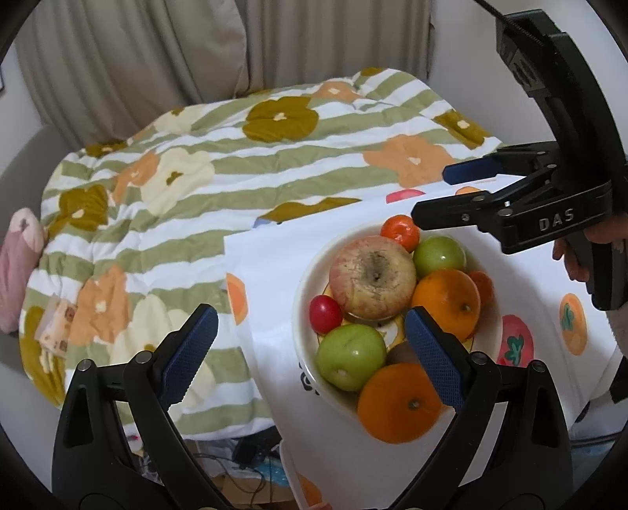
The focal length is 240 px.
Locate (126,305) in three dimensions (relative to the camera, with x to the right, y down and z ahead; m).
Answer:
(-0.424, 0.151, 0.416)

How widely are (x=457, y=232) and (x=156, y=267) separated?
1.964 feet

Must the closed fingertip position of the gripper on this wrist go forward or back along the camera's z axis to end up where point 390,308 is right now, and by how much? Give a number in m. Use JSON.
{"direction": "forward", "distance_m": 0.038}

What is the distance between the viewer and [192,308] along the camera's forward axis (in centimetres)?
42.8

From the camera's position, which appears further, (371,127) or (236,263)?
(371,127)

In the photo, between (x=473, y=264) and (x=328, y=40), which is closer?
(x=473, y=264)

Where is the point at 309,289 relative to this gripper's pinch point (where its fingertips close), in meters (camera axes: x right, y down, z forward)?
(-0.002, 0.009, 0.077)

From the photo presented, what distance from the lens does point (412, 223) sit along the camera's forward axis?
0.212 m

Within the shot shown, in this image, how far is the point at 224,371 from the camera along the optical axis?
0.376 m

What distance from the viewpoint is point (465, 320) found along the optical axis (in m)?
0.139

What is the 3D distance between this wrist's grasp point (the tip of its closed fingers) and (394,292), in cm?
7.2

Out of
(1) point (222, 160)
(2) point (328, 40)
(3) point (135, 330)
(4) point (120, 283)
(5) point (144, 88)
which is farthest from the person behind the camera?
(2) point (328, 40)

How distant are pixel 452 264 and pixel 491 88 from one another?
112.1cm

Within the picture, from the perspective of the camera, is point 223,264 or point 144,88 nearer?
point 223,264

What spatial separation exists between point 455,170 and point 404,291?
0.116 m

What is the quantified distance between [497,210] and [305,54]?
121.5 cm

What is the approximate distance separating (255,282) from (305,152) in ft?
1.659

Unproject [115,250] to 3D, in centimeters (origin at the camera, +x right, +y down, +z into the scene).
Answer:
(-54.0, 3.1, 50.0)

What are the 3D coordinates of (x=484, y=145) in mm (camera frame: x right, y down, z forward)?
(599, -326, 632)

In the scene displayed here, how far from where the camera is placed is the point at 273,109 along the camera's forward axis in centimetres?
75.6

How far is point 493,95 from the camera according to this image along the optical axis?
713 mm

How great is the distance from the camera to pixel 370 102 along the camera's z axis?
82.5cm

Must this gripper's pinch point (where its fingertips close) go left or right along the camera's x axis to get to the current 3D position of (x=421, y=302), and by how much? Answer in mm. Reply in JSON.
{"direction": "right", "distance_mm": 79}

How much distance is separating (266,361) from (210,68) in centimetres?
105.5

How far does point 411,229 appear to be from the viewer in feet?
0.685

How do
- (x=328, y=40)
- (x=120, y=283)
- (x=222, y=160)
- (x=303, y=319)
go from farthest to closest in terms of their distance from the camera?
(x=328, y=40)
(x=222, y=160)
(x=120, y=283)
(x=303, y=319)

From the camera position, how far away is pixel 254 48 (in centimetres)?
76.4
